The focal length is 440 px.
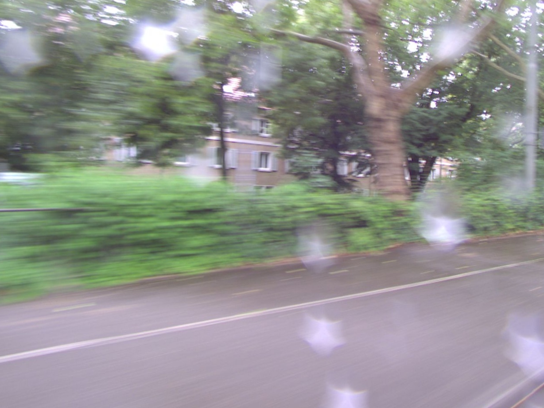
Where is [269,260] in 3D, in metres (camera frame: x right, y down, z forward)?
(-0.03, 0.94, 7.77)

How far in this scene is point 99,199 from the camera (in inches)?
244

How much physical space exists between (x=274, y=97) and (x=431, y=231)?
959 cm

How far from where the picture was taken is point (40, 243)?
6.07 m

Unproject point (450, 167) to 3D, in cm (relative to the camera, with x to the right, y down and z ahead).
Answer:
(590, -115, 1404)

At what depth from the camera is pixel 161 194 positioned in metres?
6.67

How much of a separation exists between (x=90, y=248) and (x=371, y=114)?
21.1ft

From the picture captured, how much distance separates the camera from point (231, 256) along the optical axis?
23.9 feet

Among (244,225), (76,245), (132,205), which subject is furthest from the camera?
(244,225)

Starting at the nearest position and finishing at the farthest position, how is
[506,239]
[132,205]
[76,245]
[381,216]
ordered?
[76,245] < [132,205] < [381,216] < [506,239]

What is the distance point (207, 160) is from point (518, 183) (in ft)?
84.1

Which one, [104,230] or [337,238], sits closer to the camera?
[104,230]

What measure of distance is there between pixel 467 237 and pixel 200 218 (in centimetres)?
720

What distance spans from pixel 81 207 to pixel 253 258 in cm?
276

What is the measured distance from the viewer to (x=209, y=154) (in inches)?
1431

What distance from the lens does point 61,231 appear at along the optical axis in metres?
6.02

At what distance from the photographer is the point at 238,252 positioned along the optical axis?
7.37 m

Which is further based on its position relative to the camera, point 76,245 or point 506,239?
point 506,239

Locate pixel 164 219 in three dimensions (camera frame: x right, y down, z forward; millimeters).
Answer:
(-1558, 220, 6623)

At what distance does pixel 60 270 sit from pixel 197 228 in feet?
6.42

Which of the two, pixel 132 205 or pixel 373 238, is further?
pixel 373 238

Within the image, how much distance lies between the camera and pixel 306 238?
827 centimetres

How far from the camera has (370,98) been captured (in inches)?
425
